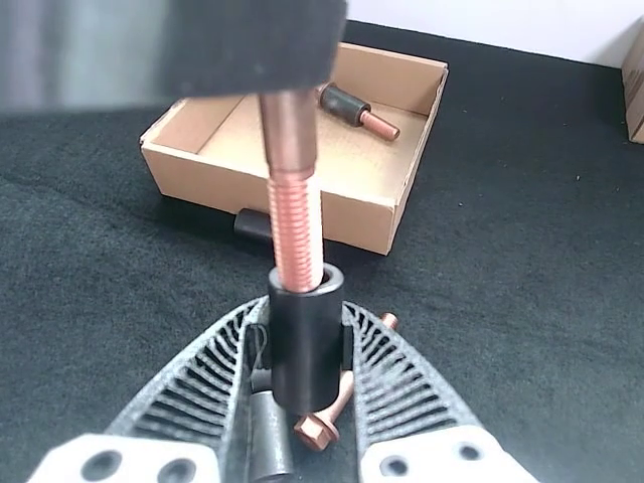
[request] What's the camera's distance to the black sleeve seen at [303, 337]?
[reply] About 11.3 centimeters
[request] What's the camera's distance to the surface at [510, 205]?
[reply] About 30.2 centimeters
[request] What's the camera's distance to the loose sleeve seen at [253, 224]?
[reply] About 27.2 centimeters
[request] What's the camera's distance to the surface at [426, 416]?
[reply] About 8.8 centimeters
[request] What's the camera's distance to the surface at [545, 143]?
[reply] About 34.4 centimeters
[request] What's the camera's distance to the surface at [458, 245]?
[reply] About 28.1 centimeters
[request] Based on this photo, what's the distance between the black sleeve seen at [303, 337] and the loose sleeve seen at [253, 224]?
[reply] About 16.6 centimeters
